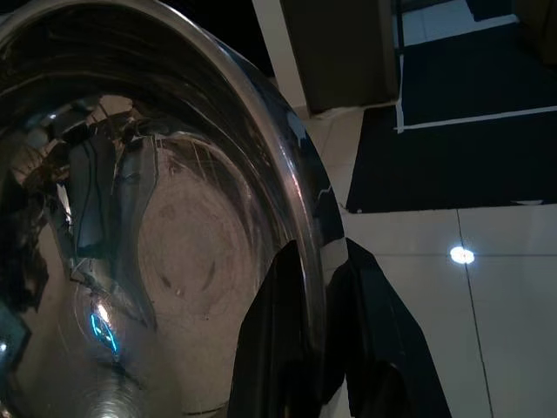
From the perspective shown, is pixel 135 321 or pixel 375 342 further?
pixel 135 321

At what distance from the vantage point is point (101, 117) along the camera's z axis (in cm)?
13.7

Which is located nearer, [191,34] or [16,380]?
[191,34]

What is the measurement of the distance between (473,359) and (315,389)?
917 millimetres

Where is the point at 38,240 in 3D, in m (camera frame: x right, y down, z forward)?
(-0.101, 0.015, 0.151)

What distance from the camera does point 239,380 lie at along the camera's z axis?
0.210ft

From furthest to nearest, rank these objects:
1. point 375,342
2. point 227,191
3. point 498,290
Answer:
point 498,290 → point 227,191 → point 375,342

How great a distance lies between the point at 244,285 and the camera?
116mm

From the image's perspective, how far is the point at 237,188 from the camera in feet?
0.378

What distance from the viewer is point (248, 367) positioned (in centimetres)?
6.4

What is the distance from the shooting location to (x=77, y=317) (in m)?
0.148

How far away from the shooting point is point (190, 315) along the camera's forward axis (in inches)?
4.99

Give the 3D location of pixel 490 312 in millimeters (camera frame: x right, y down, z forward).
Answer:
(521, 262, 871)

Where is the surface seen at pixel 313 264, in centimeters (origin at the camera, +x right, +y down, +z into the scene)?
(0.7, 1.1, 6.9)

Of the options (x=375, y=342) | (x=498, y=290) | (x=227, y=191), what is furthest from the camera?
(x=498, y=290)

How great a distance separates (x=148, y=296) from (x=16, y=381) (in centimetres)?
7.4

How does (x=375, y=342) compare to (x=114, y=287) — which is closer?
(x=375, y=342)

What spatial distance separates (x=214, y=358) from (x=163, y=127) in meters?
0.082

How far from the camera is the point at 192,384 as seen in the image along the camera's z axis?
12.2cm

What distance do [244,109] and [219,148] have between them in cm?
4.6

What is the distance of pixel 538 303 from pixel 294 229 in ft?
3.367

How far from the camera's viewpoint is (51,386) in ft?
0.470
